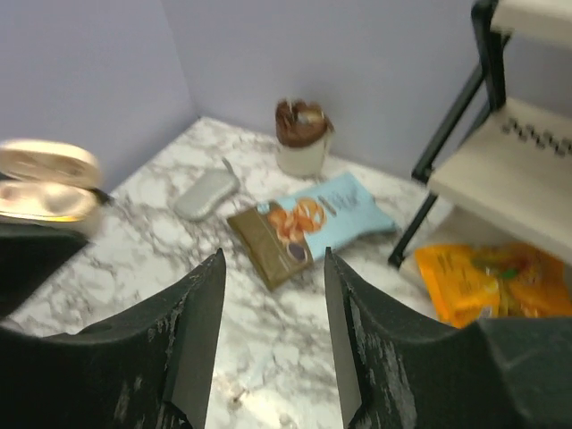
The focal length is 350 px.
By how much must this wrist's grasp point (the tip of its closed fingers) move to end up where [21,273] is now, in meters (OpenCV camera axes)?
(-0.133, 0.010, 0.032)

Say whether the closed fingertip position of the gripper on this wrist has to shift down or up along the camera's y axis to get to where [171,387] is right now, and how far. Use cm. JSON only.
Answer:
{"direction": "down", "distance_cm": 2.0}

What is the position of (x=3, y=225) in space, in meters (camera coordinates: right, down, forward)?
(-0.141, 0.005, 0.172)

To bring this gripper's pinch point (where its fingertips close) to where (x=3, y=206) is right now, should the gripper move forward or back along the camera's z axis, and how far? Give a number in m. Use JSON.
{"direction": "forward", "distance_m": 0.023}

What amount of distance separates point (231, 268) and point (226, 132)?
0.425 metres

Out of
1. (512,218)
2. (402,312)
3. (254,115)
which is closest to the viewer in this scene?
(402,312)

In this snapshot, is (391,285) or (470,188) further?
(391,285)

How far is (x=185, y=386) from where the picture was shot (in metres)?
0.092

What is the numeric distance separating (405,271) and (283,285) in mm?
210

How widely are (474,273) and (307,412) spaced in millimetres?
312

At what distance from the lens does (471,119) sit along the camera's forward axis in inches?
23.72

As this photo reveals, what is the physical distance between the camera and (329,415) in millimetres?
481

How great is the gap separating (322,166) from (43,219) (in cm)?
67.7

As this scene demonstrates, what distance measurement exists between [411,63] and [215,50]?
448 mm

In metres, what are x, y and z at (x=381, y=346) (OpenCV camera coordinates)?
(0.016, 0.023, 0.062)

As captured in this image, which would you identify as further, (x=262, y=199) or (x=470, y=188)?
(x=262, y=199)

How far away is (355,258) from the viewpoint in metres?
0.645

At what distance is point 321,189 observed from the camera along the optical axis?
0.715m

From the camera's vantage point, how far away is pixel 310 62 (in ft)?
2.308

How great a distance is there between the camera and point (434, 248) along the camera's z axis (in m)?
0.548

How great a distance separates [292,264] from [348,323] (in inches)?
19.97

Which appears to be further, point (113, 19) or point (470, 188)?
point (113, 19)

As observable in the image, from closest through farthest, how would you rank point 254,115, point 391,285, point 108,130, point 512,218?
point 512,218
point 391,285
point 108,130
point 254,115

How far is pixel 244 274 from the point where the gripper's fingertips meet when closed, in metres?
0.501

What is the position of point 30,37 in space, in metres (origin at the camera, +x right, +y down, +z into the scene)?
(-0.439, -0.305, 0.591)

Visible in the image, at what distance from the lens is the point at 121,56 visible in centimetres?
74.4

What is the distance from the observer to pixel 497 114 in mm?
527
